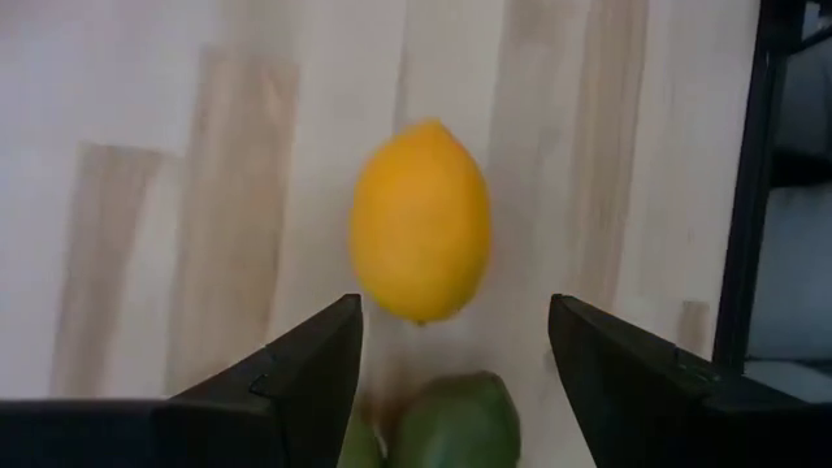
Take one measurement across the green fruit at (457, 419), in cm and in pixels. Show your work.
Actual size ≈ 4.8 cm
Edge pixels: (399, 419), (518, 419)
Apparent size = 518 − 399 = 119 px
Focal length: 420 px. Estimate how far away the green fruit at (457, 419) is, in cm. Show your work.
Depth = focal length × actual size / apparent size = 420 × 4.8 / 119 = 16.9 cm
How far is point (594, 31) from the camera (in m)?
0.209
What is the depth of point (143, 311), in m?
0.179
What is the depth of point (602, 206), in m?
0.214
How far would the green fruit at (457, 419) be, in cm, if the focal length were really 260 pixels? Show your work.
Depth = focal length × actual size / apparent size = 260 × 4.8 / 119 = 10.5 cm
